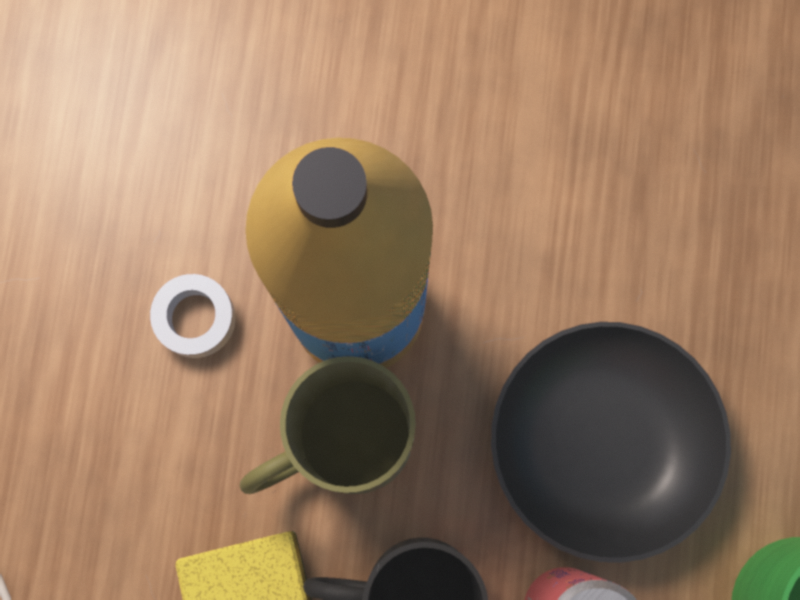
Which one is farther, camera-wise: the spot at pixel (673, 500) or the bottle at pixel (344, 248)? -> The spot at pixel (673, 500), I'd say.
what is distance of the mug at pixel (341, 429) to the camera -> Close to 763 mm.
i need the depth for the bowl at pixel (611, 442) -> Its depth is about 762 mm.
